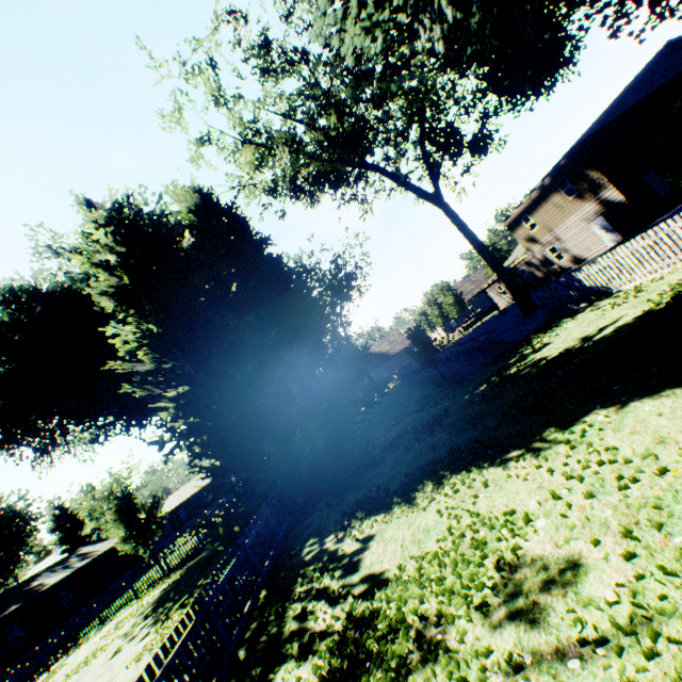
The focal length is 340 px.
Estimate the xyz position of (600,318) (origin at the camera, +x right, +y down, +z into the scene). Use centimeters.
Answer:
(780, -69, 1025)

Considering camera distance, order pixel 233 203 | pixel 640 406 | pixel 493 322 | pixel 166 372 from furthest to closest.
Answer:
1. pixel 493 322
2. pixel 233 203
3. pixel 166 372
4. pixel 640 406

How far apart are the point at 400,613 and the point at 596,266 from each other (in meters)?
12.7

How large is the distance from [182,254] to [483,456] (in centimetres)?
1383

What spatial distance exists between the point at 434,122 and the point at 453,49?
9.67 meters

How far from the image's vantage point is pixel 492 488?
5.55 metres

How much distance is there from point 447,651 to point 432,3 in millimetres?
17578

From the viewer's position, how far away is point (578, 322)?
11539 mm

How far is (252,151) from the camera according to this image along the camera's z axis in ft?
94.6

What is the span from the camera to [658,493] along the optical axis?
341 cm

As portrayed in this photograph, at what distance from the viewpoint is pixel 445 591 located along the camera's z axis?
13.2 ft

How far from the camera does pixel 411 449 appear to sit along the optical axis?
1095 centimetres

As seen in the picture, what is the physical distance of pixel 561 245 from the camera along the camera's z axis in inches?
1120

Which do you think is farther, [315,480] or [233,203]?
[233,203]

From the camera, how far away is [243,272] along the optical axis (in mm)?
27125

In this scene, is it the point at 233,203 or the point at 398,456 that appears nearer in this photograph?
the point at 398,456

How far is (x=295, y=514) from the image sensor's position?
12766 mm

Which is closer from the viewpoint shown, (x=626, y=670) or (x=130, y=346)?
(x=626, y=670)

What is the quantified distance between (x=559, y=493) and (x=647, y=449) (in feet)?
3.67

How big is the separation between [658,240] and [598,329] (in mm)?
3221

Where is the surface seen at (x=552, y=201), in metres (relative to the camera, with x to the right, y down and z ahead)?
(16.54, -10.87, 26.66)

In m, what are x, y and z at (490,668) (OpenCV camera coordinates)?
(1.28, 2.80, 2.91)

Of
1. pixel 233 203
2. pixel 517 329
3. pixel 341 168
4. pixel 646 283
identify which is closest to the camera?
pixel 646 283
